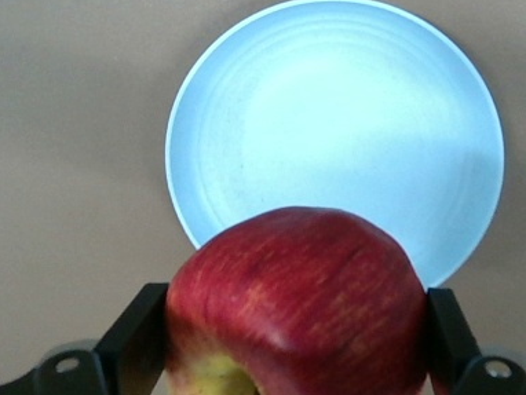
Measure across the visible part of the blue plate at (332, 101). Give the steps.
Physical size ≈ 19.5 cm
Opposite edges: (174, 105), (503, 160)
Size in pixels = √((503 − 174)² + (160 − 105)²) = 334 px
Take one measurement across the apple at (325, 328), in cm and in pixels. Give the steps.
Physical size ≈ 6.4 cm
Opposite edges: (168, 328), (423, 328)
Size in pixels = 423 − 168 = 255 px
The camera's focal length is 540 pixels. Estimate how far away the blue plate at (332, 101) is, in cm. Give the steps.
Depth = focal length × physical size / size in pixels = 540 × 19.5 / 334 = 31.5 cm
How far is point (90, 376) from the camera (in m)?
0.108
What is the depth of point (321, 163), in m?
0.334
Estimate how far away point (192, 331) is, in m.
0.127
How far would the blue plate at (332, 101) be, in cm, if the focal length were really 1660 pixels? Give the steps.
Depth = focal length × physical size / size in pixels = 1660 × 19.5 / 334 = 96.9 cm
